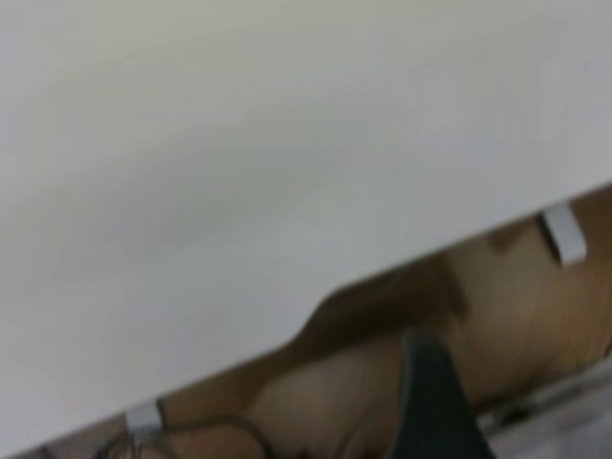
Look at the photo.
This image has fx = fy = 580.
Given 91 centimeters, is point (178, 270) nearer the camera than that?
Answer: Yes.
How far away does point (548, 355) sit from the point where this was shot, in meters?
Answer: 1.108 meters.
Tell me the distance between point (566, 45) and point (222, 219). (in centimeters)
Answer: 33.8 centimeters.
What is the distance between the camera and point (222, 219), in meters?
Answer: 0.468 meters.
